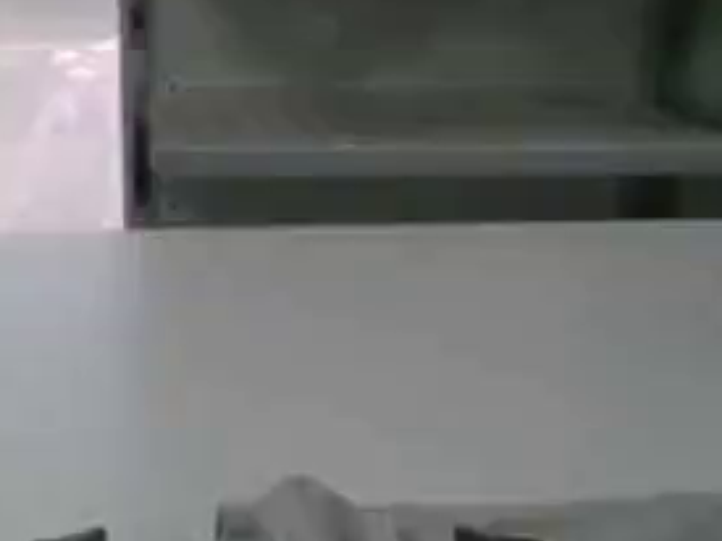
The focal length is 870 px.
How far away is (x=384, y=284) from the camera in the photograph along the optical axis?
0.538m

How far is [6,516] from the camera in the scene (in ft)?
0.938

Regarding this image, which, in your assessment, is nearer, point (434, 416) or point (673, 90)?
point (434, 416)

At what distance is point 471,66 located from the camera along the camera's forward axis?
159.6cm

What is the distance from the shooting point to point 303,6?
4.853 ft

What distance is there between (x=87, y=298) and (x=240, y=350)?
108 mm

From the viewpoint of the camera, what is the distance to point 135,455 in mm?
331

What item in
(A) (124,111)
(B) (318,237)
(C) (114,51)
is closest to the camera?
(B) (318,237)

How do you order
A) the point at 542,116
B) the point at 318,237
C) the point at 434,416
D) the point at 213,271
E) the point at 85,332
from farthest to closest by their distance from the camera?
the point at 542,116 → the point at 318,237 → the point at 213,271 → the point at 85,332 → the point at 434,416

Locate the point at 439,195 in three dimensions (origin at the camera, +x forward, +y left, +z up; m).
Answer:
(1.611, -0.133, 0.131)

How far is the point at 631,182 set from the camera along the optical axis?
1684 mm

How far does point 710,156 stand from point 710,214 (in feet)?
0.748

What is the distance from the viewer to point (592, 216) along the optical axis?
170.6 cm

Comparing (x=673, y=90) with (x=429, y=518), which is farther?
(x=673, y=90)

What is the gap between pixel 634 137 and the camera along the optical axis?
1.374 metres

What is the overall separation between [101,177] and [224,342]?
4.368 feet

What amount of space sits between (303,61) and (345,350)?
3.750 ft

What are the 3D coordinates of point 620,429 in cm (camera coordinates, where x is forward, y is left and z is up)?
(39.0, -11.0, -6.9)

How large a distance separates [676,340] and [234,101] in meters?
1.050

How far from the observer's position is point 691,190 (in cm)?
157.4

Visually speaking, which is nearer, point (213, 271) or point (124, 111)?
point (213, 271)

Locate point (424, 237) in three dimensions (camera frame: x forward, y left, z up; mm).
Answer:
(630, -41, 22)

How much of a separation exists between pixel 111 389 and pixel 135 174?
669 mm
